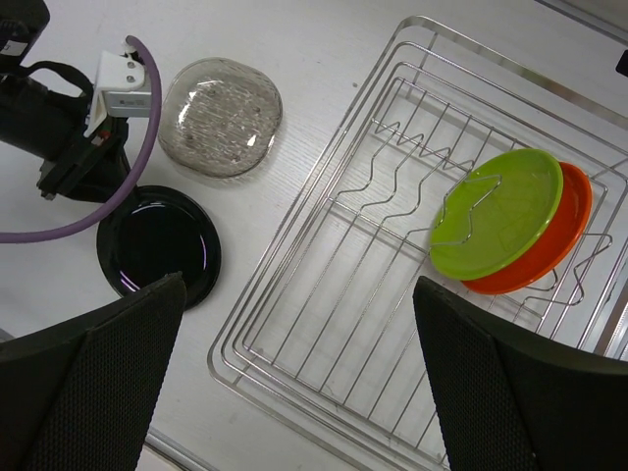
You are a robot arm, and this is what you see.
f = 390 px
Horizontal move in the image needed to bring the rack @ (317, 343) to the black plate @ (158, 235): left.
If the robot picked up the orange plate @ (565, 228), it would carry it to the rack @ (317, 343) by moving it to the left in the frame.
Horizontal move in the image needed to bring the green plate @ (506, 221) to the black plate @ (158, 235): left.
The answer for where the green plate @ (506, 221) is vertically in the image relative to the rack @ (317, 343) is up.
